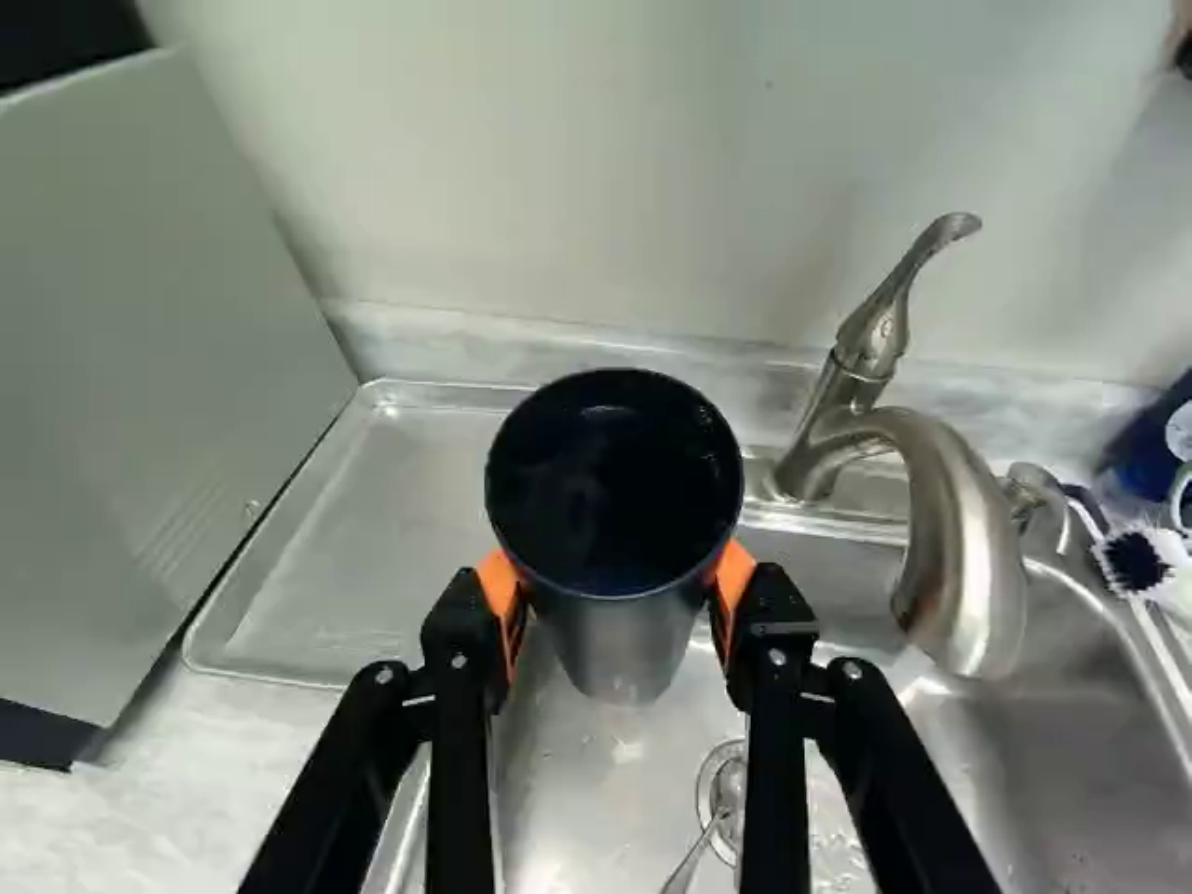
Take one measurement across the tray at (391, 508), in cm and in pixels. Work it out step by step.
Actual size ~ 31.8 cm
Opposite edges: (282, 680), (469, 386)
Size in the image = sqrt((469 - 282)**2 + (680 - 386)**2) = 348 px
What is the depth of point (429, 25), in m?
0.303
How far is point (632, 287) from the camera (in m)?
0.431
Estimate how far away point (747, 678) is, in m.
0.124
